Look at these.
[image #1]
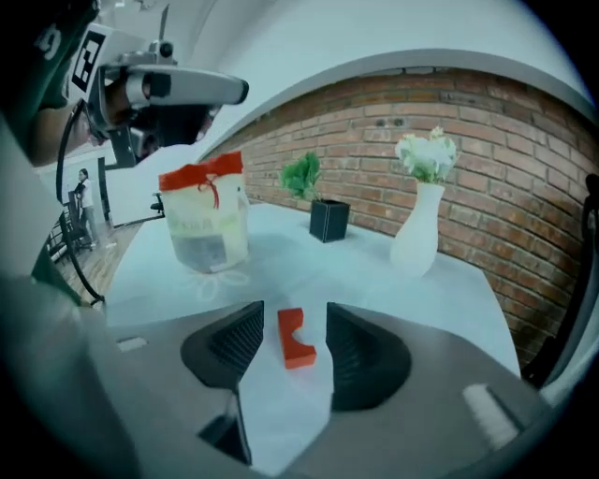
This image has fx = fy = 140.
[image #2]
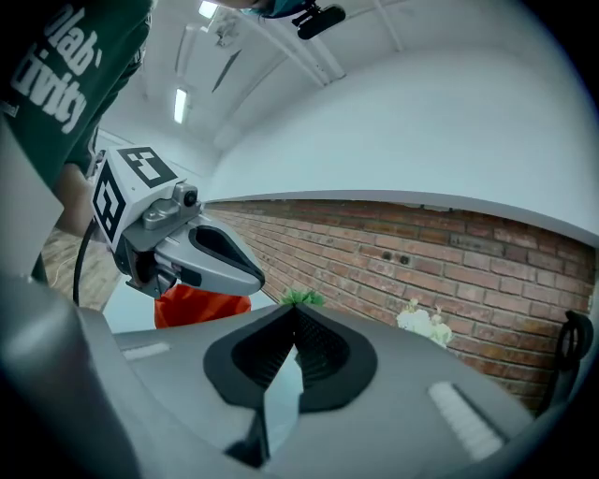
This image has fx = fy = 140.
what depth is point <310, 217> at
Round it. 87 cm
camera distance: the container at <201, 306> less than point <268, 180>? yes
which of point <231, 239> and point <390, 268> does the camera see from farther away point <390, 268>
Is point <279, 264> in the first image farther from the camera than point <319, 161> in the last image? no
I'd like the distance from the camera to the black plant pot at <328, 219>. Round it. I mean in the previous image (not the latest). 39 cm
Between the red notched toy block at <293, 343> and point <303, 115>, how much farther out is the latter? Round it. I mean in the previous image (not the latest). 53 cm
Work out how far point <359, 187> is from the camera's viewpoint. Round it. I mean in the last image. 55 cm
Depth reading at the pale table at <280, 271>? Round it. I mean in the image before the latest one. 28 cm
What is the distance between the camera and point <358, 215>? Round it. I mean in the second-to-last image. 59 cm
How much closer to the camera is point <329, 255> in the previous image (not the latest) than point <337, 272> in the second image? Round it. 30 cm
